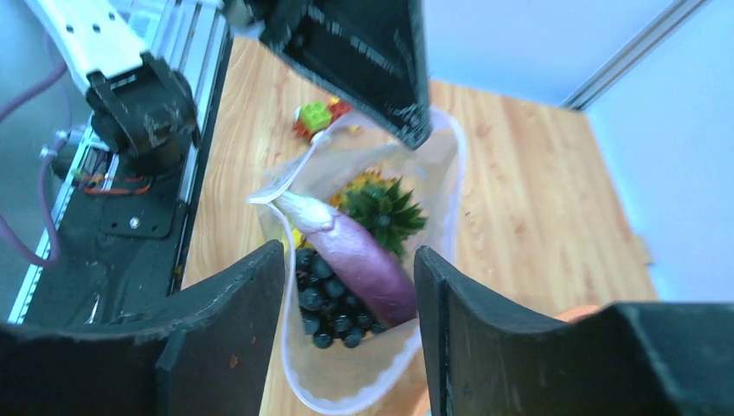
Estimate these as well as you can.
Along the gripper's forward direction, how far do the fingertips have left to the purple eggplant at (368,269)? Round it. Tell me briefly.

2 inches along the approach axis.

